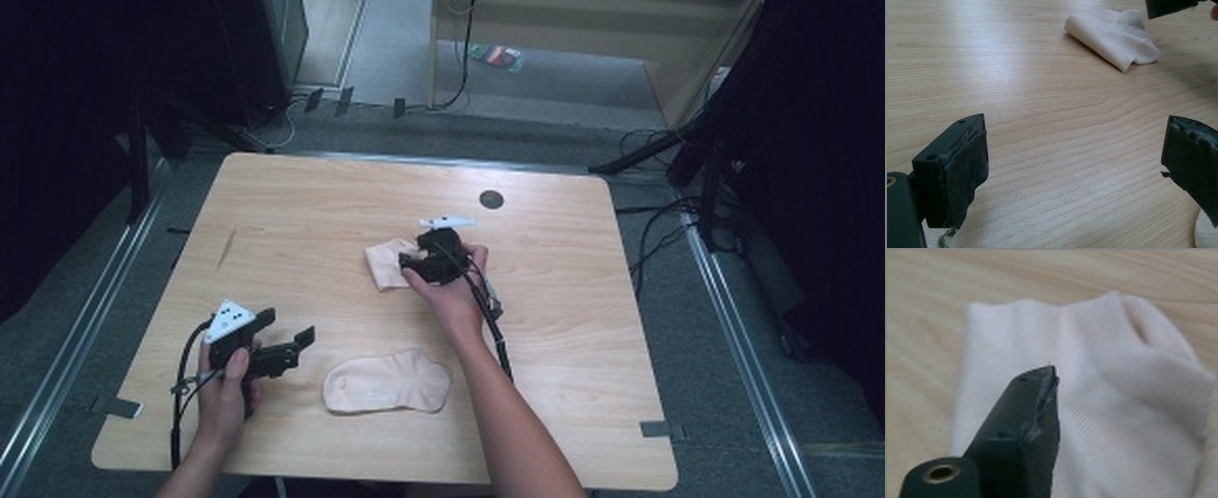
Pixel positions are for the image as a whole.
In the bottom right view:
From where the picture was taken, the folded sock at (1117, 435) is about thirteen centimetres away.
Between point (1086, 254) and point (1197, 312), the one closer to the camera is point (1197, 312).
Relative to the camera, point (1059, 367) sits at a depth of fourteen centimetres.
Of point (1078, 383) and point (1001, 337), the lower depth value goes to point (1078, 383).
